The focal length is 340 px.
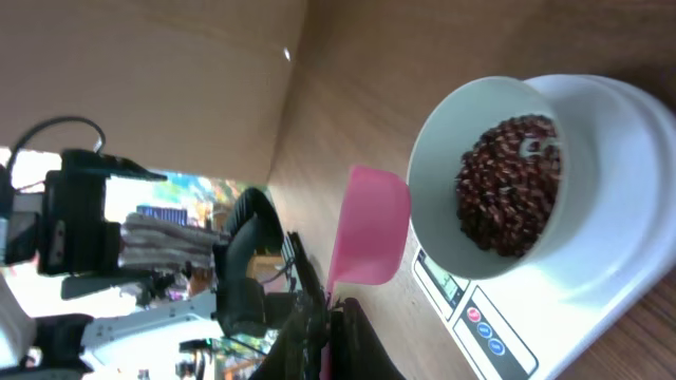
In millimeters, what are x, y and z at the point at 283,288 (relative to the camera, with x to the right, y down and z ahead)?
(-103, 199, 687)

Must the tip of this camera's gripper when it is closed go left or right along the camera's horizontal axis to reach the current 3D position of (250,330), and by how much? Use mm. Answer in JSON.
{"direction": "left", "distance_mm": 130}

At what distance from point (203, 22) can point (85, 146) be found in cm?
45.3

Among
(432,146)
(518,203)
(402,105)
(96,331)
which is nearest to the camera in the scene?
(518,203)

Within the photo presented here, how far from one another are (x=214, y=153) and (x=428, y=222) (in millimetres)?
873

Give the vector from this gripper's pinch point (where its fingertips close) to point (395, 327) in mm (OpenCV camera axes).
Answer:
(71, 126, 304)

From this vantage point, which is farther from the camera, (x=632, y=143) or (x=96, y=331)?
(x=96, y=331)

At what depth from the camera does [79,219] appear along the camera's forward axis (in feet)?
1.056

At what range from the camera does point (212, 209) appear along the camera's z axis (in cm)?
277.4

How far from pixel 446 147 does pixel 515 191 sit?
62 millimetres

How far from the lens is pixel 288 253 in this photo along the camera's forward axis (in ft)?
2.388

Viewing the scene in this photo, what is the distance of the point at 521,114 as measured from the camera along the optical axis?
22.2 centimetres

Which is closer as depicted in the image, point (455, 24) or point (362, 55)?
point (455, 24)

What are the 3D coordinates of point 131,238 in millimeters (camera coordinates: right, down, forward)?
(-230, 55, 385)

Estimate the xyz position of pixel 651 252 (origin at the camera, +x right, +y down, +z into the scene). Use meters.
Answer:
(0.157, 0.032, 0.169)

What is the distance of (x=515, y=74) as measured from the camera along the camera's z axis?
28.4 cm

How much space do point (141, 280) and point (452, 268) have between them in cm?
29.9

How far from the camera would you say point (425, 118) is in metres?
0.389

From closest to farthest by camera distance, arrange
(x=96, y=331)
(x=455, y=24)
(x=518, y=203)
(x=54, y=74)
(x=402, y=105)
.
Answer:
1. (x=518, y=203)
2. (x=455, y=24)
3. (x=402, y=105)
4. (x=96, y=331)
5. (x=54, y=74)

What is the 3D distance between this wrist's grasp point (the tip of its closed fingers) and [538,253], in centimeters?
12.6

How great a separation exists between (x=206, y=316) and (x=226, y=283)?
2.31 inches

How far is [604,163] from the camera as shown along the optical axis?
6.99 inches

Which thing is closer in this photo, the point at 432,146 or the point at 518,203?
the point at 518,203

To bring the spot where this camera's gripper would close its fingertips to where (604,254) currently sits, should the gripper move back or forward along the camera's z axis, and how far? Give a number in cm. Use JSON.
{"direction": "forward", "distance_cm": 8.2}

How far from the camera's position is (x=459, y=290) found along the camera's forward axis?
0.947 ft

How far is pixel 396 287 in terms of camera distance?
40.4 centimetres

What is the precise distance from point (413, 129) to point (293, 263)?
0.398 meters
